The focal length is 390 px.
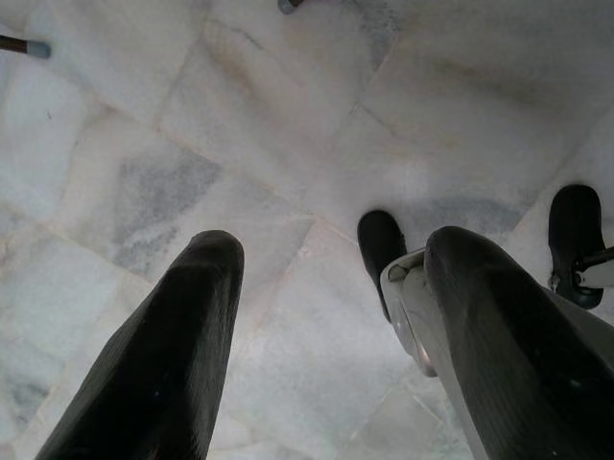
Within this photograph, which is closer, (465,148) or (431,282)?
(431,282)

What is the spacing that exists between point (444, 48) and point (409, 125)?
5.06 inches

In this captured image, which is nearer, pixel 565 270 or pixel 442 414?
pixel 565 270

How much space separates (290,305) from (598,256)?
46.1cm

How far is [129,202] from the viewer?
68.6 cm

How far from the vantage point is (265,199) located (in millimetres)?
657

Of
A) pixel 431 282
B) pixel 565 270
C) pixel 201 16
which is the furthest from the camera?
pixel 201 16

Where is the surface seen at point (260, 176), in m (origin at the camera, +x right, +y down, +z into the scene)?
(-0.081, -0.087, 0.653)

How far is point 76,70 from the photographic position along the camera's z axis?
0.676 meters

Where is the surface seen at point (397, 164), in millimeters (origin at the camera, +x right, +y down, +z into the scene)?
(142, -104, 627)

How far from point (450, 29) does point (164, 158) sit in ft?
1.670

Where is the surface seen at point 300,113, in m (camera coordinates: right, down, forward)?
(-0.014, -0.189, 0.636)

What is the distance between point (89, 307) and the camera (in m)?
0.722

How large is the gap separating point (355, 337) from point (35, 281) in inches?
23.72

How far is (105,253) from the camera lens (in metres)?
0.704

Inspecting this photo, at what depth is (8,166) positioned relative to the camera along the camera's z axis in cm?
70.3

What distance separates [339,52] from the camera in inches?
24.46

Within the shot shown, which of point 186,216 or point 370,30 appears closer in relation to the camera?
point 370,30

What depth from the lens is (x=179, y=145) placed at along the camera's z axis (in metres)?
0.662

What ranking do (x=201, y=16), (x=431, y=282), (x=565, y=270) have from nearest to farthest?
(x=431, y=282), (x=565, y=270), (x=201, y=16)

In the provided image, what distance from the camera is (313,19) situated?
62.0cm

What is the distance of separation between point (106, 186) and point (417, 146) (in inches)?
21.25

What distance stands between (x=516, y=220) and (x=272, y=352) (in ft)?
1.518
